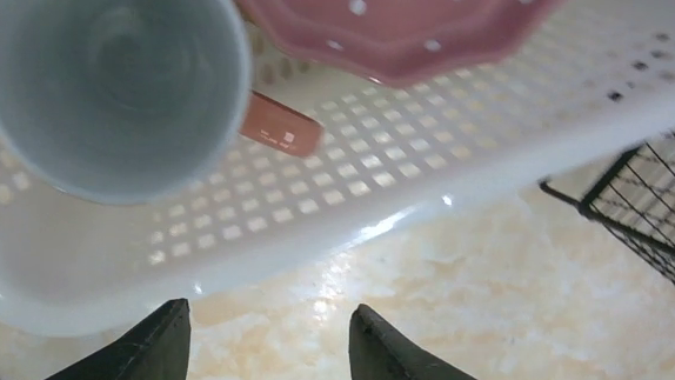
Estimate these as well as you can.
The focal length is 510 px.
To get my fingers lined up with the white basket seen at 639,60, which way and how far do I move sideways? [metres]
Right 0.150 m.
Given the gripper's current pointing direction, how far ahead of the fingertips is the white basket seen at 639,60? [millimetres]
107 mm.
